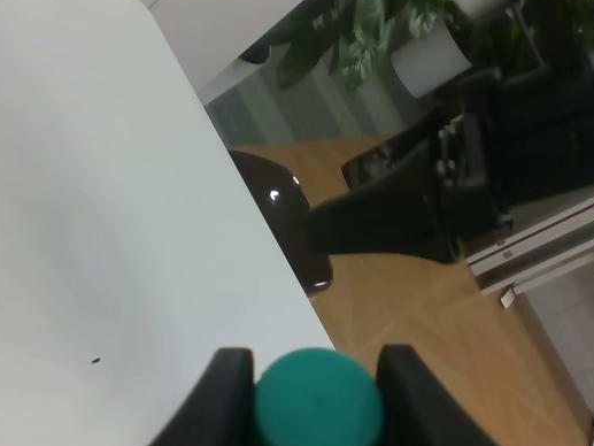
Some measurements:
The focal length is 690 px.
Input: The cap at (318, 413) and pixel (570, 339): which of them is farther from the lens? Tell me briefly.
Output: That would be pixel (570, 339).
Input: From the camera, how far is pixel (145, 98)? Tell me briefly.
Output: It's about 620 mm away.
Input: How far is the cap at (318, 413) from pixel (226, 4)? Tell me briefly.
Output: approx 907 mm
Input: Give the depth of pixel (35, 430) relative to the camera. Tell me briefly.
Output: Pixel (35, 430) sits about 390 mm away.
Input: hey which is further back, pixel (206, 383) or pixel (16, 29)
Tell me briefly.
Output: That would be pixel (16, 29).
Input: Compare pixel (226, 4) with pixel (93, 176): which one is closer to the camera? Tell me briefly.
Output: Looks like pixel (93, 176).
